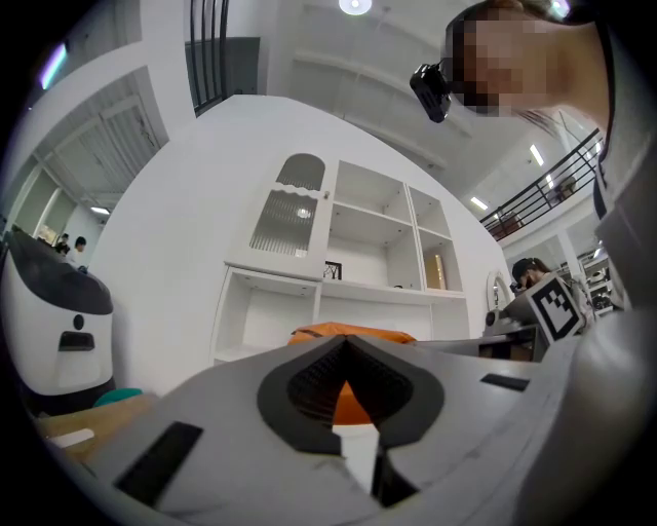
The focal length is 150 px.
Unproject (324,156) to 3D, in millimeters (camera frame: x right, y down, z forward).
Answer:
(-50, -495, 661)

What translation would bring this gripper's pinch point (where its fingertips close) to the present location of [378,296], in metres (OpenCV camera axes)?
(0.161, 0.091, 0.478)

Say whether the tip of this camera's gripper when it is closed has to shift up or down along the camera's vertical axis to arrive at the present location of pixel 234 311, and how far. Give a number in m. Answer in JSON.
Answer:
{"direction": "down", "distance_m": 0.116}

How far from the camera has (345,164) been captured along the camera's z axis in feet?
2.348

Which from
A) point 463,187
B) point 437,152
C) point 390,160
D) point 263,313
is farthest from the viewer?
point 463,187

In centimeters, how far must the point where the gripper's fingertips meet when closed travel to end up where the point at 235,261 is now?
40.9

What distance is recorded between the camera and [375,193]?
864 millimetres

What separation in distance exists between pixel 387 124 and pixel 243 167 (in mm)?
4343

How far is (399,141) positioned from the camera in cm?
353.1

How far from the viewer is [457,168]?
3683 mm

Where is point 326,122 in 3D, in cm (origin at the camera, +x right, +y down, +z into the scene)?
(-8.9, -145.0, 131.8)

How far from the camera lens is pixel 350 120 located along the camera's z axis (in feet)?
10.733

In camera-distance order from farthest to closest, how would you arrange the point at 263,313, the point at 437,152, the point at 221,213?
the point at 437,152
the point at 221,213
the point at 263,313

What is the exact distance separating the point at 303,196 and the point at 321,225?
140 mm

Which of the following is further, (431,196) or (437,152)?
(437,152)

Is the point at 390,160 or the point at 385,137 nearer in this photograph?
the point at 390,160

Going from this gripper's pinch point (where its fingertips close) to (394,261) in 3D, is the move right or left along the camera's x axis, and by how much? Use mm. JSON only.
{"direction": "right", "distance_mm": 290}

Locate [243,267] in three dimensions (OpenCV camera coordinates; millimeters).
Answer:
(-262, 23, 406)

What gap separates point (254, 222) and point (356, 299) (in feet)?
1.690

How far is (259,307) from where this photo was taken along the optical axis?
57.7cm

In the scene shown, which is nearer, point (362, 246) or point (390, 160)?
point (362, 246)

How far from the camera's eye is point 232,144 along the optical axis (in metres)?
0.894

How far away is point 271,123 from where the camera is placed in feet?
3.605

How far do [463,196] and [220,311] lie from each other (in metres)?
6.765

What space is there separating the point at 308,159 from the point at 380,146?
1.187 m

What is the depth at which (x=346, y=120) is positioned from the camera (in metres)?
3.277

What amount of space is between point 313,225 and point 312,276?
0.573ft
